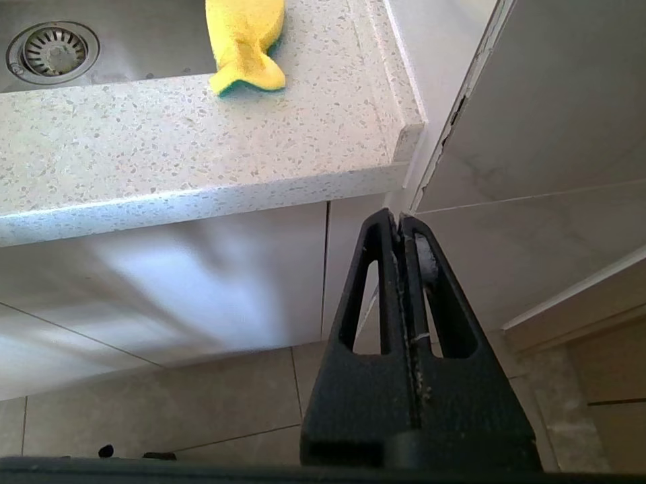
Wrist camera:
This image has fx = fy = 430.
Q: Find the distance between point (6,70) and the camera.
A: 58.5 cm.
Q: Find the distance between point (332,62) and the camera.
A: 33.8 cm.
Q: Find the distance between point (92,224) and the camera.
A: 30.8 cm.
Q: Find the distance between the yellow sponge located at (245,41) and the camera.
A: 31.8 cm.
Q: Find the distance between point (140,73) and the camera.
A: 58.9 cm.
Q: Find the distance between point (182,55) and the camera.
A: 59.9 cm.
